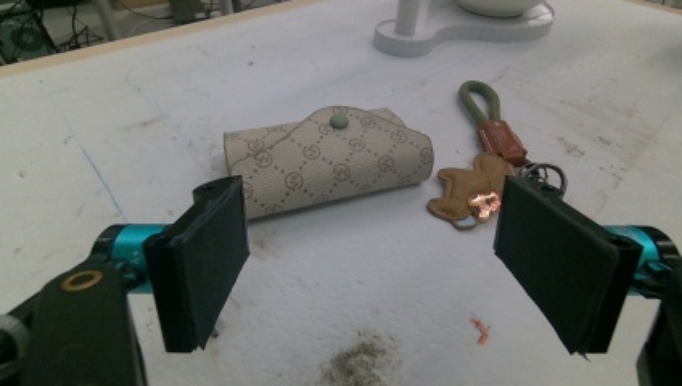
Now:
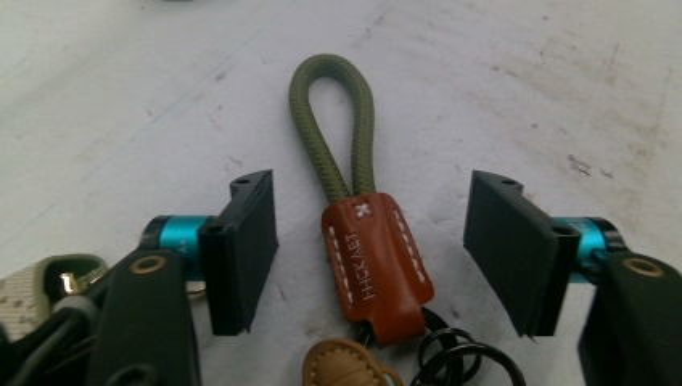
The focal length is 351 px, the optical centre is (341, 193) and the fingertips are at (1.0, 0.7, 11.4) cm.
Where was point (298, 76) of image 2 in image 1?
[463, 87]
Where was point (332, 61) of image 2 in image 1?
[479, 84]
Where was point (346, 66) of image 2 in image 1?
[487, 87]
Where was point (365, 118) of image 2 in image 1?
[495, 110]
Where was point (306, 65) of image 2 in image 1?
[466, 83]
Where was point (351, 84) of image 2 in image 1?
[489, 95]
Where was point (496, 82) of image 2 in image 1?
[561, 106]
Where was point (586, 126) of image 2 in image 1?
[611, 129]
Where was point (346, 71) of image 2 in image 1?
[487, 89]
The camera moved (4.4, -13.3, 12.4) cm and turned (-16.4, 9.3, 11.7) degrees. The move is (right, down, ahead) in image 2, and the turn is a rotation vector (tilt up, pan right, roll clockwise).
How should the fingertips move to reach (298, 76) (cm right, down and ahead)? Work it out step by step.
Same point in image 1: (463, 87)
Lens distortion: small
Without the rotation = (463, 87) rotated by (16.4, -9.3, -11.7) degrees = (378, -50)
Shift in y = -50 − 76 = -126 px
Pixels from centre = -50 − 193 = -243 px
Depth = (focal length × move down − pixels from centre × move ahead) / shift = (351 × (-13.3) − (-243) × 12.4) / (-126) = (-4668.3 − (-3013.2)) / (-126) = -1655.1 / (-126) = 13.1 cm
Right of the camera = (x − centre x) × depth / focal length = (298 − 341) × 13.1 / 351 = -1.6 cm
Down from the camera = (y − centre y) × depth / focal length = (76 − 193) × 13.1 / 351 = -4.4 cm
From the fingertips = (right, down, depth) − fingertips = (-1.6, -4.4, 13.1) − (1.0, 0.7, 11.4) = (-2.6, -5.1, 1.7) cm
Between the fingers? no
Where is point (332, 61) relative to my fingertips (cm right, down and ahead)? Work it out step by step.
Same point in image 1: (479, 84)
Lens distortion: small
Without the rotation = (479, 84) rotated by (16.4, -9.3, -11.7) degrees = (395, -56)
Shift in y = -56 − 61 = -117 px
Pixels from centre = -56 − 193 = -249 px
Depth = (focal length × move down − pixels from centre × move ahead) / shift = (351 × (-13.3) − (-249) × 12.4) / (-117) = (-4668.3 − (-3087.6)) / (-117) = -1580.7 / (-117) = 13.5 cm
Right of the camera = (x − centre x) × depth / focal length = (332 − 341) × 13.5 / 351 = -0.3 cm
Down from the camera = (y − centre y) × depth / focal length = (61 − 193) × 13.5 / 351 = -5.1 cm
From the fingertips = (right, down, depth) − fingertips = (-0.3, -5.1, 13.5) − (1.0, 0.7, 11.4) = (-1.3, -5.8, 2.1) cm
Between the fingers? no
